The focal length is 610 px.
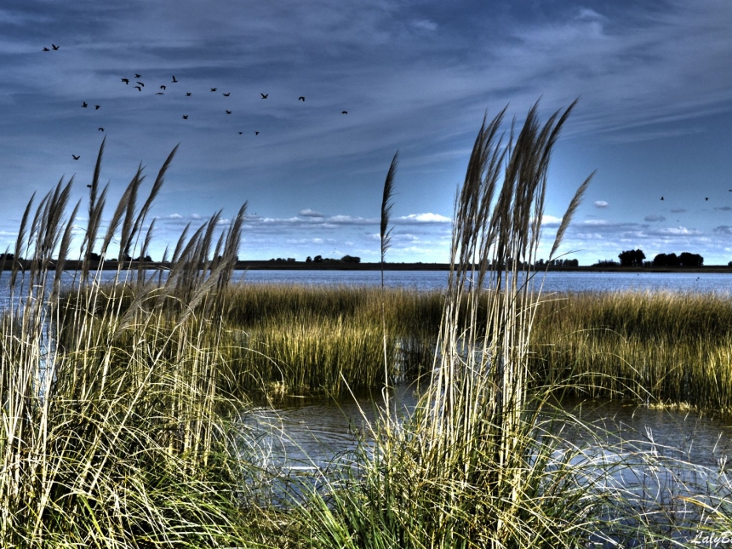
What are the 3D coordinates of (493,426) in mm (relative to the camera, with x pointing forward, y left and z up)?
(2593, -542, -649)

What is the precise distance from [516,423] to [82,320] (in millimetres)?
2272

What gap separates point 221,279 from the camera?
3747 mm

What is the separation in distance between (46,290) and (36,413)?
2.11 feet

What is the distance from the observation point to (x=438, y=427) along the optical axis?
8.51ft

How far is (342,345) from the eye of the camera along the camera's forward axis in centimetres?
771

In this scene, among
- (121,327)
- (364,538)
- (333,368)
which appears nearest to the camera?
(364,538)

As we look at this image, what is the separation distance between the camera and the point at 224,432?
2.92 metres

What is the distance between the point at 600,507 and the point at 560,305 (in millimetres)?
9306

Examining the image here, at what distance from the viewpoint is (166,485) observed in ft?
9.12

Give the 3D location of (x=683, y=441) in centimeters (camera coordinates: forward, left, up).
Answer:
(517, -270, -142)

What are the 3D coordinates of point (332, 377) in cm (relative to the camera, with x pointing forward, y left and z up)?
(750, 41, -127)

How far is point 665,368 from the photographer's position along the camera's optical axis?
742 cm

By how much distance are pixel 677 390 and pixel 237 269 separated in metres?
5.36

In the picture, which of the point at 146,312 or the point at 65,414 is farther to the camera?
the point at 146,312

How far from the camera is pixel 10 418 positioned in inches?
101

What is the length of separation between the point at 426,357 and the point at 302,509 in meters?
6.85

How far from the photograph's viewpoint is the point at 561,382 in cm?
279

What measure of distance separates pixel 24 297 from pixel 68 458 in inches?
34.7

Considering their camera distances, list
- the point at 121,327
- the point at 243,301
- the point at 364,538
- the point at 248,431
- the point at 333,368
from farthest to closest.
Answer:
1. the point at 243,301
2. the point at 333,368
3. the point at 248,431
4. the point at 121,327
5. the point at 364,538

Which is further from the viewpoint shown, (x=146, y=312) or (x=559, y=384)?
(x=146, y=312)

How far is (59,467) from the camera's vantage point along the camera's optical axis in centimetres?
251

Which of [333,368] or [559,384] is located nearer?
[559,384]
